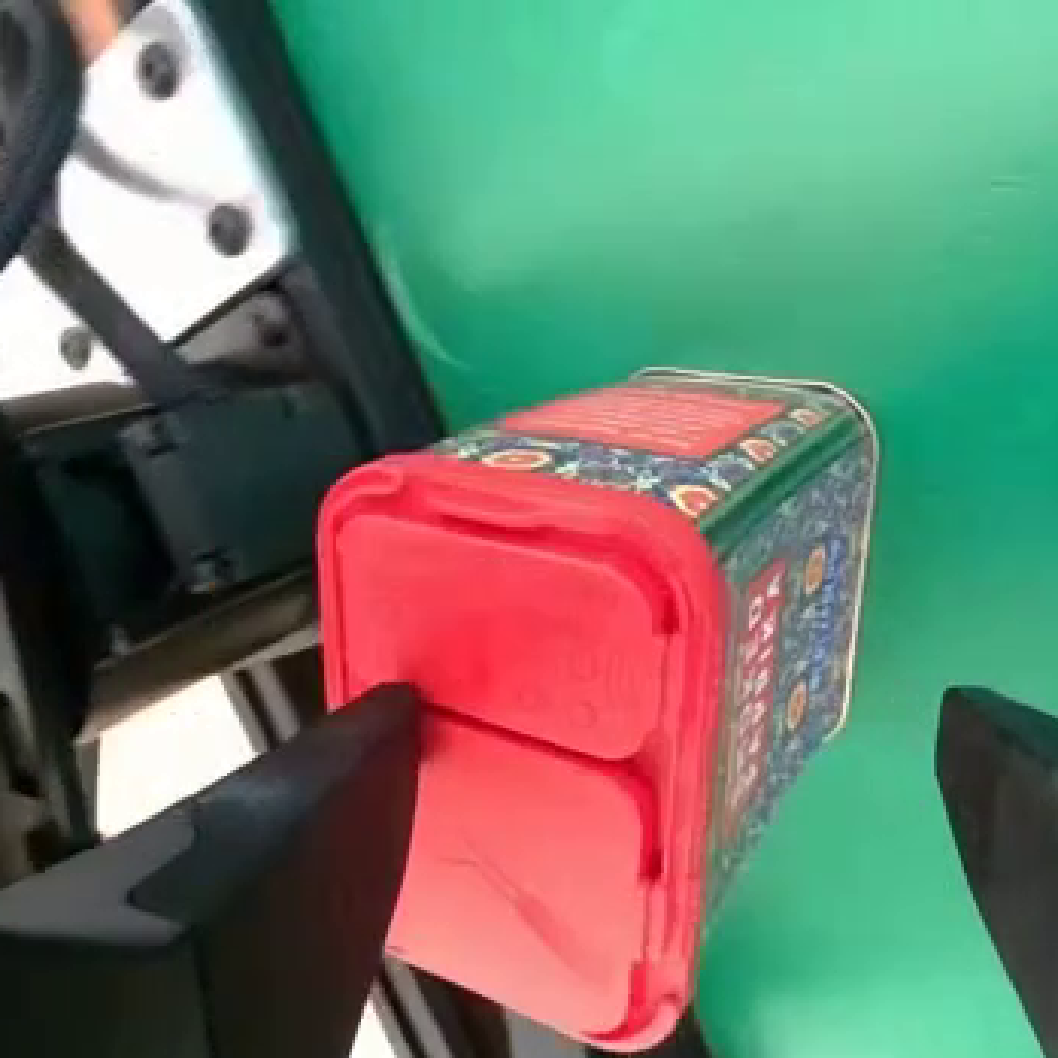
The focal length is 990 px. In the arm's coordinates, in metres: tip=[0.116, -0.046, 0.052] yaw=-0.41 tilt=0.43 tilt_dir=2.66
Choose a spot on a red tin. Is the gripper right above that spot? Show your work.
Red tin: at (601, 683)
Spot straight below the gripper: (654, 728)
Offset right in the picture: about -0.002 m
Offset up in the picture: about 0.009 m
Picture right, in the arm's axes = (cos(yaw), sin(yaw)) = (cos(-0.41), sin(-0.41)) = (0.917, -0.399)
Picture up, in the arm's axes = (-sin(yaw), cos(yaw)) = (0.399, 0.917)
Move = offset right * picture right + offset up * picture up = -0.002 * (0.917, -0.399) + 0.009 * (0.399, 0.917) = (0.002, 0.009) m
New position = tip + move = (0.116, -0.046) + (0.002, 0.009) = (0.118, -0.037) m
Length of the move = sqrt(0.002^2 + 0.009^2) = 0.009 m
Lined up (within 0.02 m)? 0.009 < 0.02, so yes
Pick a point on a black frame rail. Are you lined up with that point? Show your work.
Black frame rail: at (298, 183)
Spot straight below the gripper: (654, 728)
Offset right in the picture: about -0.093 m
Offset up in the picture: about 0.062 m
Picture right, in the arm's axes = (cos(yaw), sin(yaw)) = (cos(-0.41), sin(-0.41)) = (0.917, -0.399)
Picture up, in the arm's axes = (-sin(yaw), cos(yaw)) = (0.399, 0.917)
Move = offset right * picture right + offset up * picture up = -0.093 * (0.917, -0.399) + 0.062 * (0.399, 0.917) = (-0.061, 0.094) m
New position = tip + move = (0.116, -0.046) + (-0.061, 0.094) = (0.055, 0.048) m
Length of the move = sqrt((-0.061)^2 + 0.094^2) = 0.112 m
Lined up (within 0.02 m)? 0.112 >= 0.02, so no
